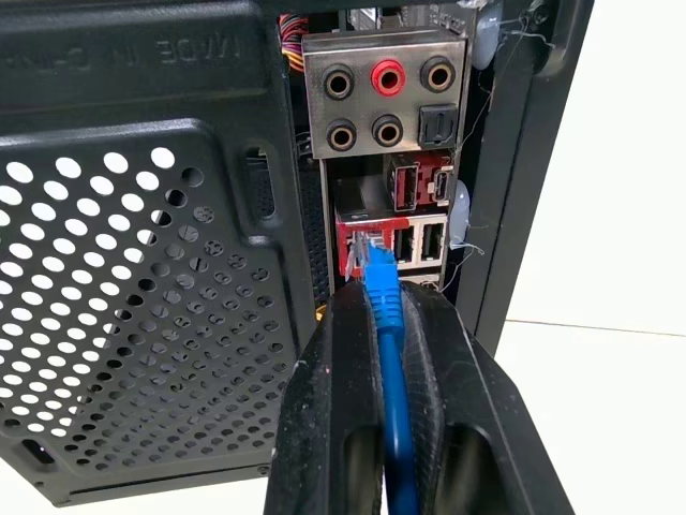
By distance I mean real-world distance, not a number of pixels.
straight-line distance point (404, 268) to point (407, 136): 42 mm
point (354, 294) z-depth: 85 mm
deeper of point (211, 176) and point (387, 201): point (387, 201)
excess range of point (238, 472) relative to point (487, 237): 62 mm
point (407, 136) distance from lens: 107 mm
